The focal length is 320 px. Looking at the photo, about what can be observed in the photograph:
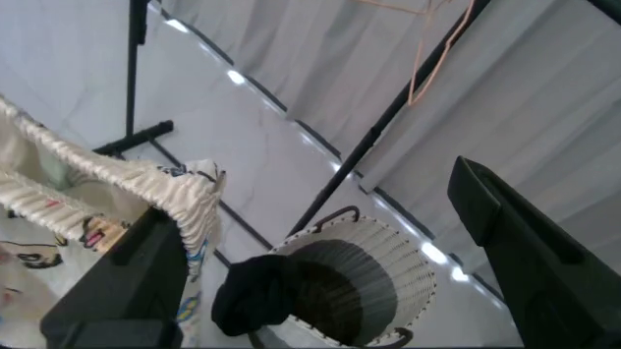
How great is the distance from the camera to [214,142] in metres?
1.43

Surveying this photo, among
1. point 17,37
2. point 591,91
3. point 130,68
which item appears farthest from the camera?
point 17,37

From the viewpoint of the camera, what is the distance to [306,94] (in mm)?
1633

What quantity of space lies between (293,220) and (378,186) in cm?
53.7

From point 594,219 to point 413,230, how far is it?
2.384 feet

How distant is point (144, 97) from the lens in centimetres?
139.9

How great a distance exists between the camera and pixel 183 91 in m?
1.53

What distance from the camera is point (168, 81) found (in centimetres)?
152.9

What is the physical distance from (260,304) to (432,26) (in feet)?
3.92

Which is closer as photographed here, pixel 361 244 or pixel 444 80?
pixel 361 244

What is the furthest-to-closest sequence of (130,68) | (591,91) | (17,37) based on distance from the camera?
(17,37) > (591,91) > (130,68)

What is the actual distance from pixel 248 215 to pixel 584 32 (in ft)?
4.38

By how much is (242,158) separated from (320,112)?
1.651 feet

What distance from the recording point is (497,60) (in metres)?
1.15

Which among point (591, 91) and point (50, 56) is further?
point (50, 56)

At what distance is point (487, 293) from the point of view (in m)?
1.59

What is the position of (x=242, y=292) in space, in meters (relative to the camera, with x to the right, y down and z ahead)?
(-0.141, 0.243, 0.654)

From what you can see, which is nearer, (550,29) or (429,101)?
(550,29)

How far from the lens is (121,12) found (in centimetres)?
165.1

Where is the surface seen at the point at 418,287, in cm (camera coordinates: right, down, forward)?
(31.3, 32.9, 92.4)

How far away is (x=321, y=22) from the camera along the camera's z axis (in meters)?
1.46

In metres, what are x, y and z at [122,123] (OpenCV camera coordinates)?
(-0.756, -0.206, 1.267)

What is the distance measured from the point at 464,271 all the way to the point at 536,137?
2.391 ft
